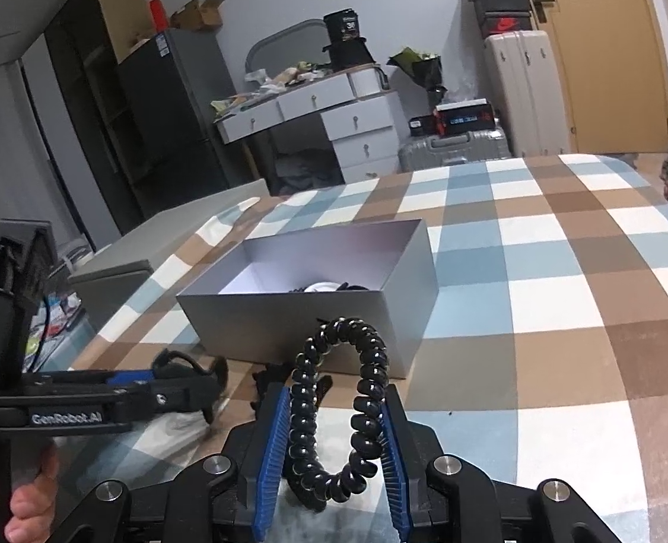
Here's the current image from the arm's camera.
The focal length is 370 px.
* **depth reading for the point at (x=147, y=82):** 183 cm
* **the point at (x=104, y=27) depth estimate:** 175 cm
* **the point at (x=50, y=107) depth estimate:** 218 cm
* **the point at (x=272, y=27) distance from viewpoint:** 193 cm
* **closer one (the point at (x=396, y=407), the point at (x=337, y=70)):** the point at (x=396, y=407)
* **the point at (x=328, y=101) depth estimate:** 166 cm
* **Distance (the point at (x=147, y=82), the point at (x=50, y=107)):** 132 cm
